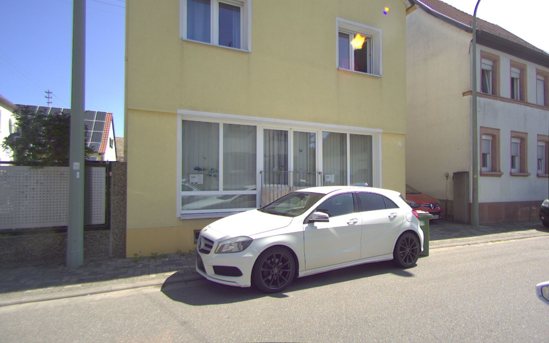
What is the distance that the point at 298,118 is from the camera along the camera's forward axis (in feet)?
23.2

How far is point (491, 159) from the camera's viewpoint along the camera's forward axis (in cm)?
1094

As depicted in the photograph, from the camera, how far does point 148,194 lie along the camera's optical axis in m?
5.73

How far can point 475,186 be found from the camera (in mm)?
10320

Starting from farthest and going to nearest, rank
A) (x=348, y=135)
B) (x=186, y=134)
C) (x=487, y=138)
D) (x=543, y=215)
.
(x=487, y=138), (x=543, y=215), (x=348, y=135), (x=186, y=134)

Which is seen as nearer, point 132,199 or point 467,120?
point 132,199

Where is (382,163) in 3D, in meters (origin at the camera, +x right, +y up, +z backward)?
(3.11, 0.28, -8.28)

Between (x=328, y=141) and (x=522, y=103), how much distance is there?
9.56 metres

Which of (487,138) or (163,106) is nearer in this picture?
(163,106)

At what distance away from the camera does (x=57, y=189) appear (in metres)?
5.27

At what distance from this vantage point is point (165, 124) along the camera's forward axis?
588 centimetres

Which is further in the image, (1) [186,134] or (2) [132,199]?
(1) [186,134]

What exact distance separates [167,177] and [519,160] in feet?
44.9

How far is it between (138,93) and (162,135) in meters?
0.90

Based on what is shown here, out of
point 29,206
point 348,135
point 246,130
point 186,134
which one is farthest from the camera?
point 348,135

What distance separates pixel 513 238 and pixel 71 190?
10728mm

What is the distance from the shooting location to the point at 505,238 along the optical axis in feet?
25.4

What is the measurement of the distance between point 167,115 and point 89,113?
3073cm

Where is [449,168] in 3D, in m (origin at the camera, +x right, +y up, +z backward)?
(6.60, 0.19, -10.77)

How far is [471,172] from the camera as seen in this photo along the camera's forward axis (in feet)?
32.3

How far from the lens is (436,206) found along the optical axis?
9.83 meters

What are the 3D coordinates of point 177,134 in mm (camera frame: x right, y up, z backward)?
(-2106, 796, -5977)

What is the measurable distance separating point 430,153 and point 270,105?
8.05m
